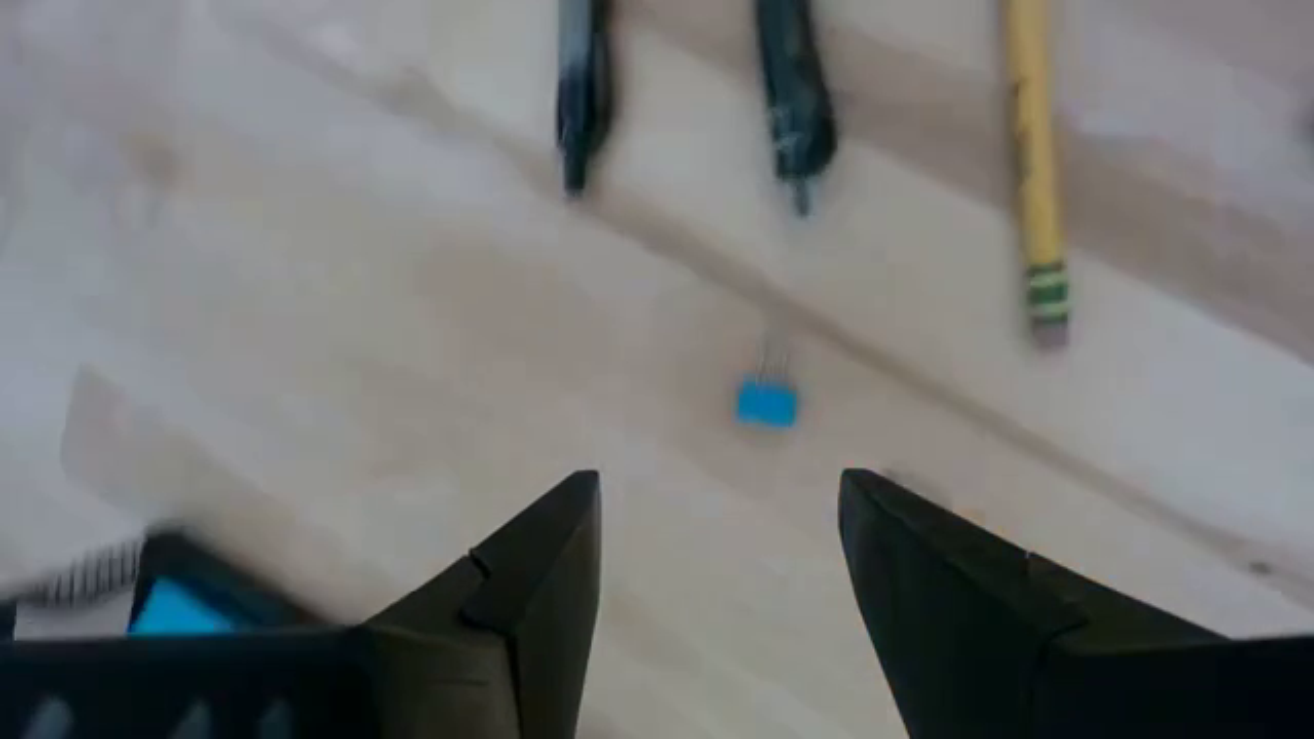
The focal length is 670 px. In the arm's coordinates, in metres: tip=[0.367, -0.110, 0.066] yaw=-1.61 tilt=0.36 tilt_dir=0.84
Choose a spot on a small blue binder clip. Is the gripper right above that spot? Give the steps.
Small blue binder clip: at (766, 403)
Going straight down, the gripper lands at: (774, 419)
Offset right in the picture ≈ -0.001 m
Offset up in the picture ≈ 0.004 m
Picture right, in the arm's axes = (cos(yaw), sin(yaw)) = (cos(-1.61), sin(-1.61)) = (-0.039, -0.999)
Picture up, in the arm's axes = (-sin(yaw), cos(yaw)) = (0.999, -0.039)
Move = offset right × picture right + offset up × picture up = -0.001 × (-0.039, -0.999) + 0.004 × (0.999, -0.039) = (0.004, 0.001) m
New position = tip + move = (0.367, -0.110) + (0.004, 0.001) = (0.371, -0.109) m
Distance to move = √(0.004² + 0.001²) = 0.004 m
Lined up (within 0.02 m)? 0.004 < 0.02, so yes
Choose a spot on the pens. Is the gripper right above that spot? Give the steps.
Pens: at (582, 83)
Going straight down, the gripper lands at: (774, 419)
Offset right in the picture ≈ -0.048 m
Offset up in the picture ≈ 0.086 m
Picture right, in the arm's axes = (cos(yaw), sin(yaw)) = (cos(-1.61), sin(-1.61)) = (-0.039, -0.999)
Picture up, in the arm's axes = (-sin(yaw), cos(yaw)) = (0.999, -0.039)
Move = offset right × picture right + offset up × picture up = -0.048 × (-0.039, -0.999) + 0.086 × (0.999, -0.039) = (0.088, 0.045) m
New position = tip + move = (0.367, -0.110) + (0.088, 0.045) = (0.455, -0.065) m
Distance to move = √(0.088² + 0.045²) = 0.099 m
Lined up (within 0.02 m)? 0.099 ≥ 0.02, so no
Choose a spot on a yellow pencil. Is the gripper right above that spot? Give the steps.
Yellow pencil: at (1035, 167)
Going straight down, the gripper lands at: (774, 419)
Offset right in the picture ≈ 0.058 m
Offset up in the picture ≈ 0.060 m
Picture right, in the arm's axes = (cos(yaw), sin(yaw)) = (cos(-1.61), sin(-1.61)) = (-0.039, -0.999)
Picture up, in the arm's axes = (-sin(yaw), cos(yaw)) = (0.999, -0.039)
Move = offset right × picture right + offset up × picture up = 0.058 × (-0.039, -0.999) + 0.060 × (0.999, -0.039) = (0.058, -0.060) m
New position = tip + move = (0.367, -0.110) + (0.058, -0.060) = (0.425, -0.170) m
Distance to move = √(0.058² + (-0.060)²) = 0.083 m
Lined up (within 0.02 m)? 0.083 ≥ 0.02, so no
